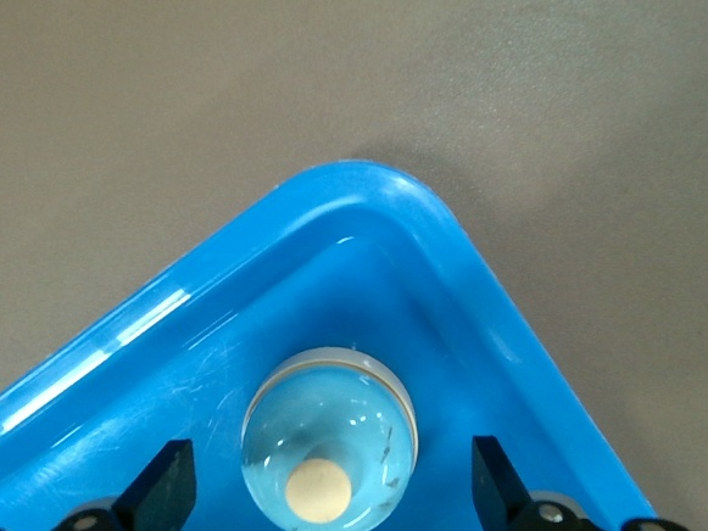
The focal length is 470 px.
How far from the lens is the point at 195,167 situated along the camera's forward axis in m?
0.18

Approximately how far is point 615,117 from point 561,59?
0.094ft

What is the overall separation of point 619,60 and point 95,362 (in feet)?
0.67

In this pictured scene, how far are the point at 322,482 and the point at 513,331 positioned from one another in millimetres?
73

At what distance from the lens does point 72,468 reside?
18.8cm

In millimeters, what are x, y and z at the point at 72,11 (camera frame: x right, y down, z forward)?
(-102, -92, 173)

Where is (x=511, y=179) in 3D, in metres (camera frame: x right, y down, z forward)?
(0.057, -0.031, 0.170)

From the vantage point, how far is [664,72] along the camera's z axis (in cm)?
16.3

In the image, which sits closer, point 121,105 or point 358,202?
point 358,202

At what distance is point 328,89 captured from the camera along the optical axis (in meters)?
0.17

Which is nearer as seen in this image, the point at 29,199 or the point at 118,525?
the point at 118,525

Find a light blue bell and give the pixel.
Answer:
(328, 443)

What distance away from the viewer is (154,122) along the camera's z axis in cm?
17.5

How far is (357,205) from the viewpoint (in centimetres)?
14.2

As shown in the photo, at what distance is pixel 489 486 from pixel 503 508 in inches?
0.47

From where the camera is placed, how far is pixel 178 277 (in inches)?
5.74

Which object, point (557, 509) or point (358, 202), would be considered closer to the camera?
point (557, 509)

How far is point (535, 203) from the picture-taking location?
170 mm
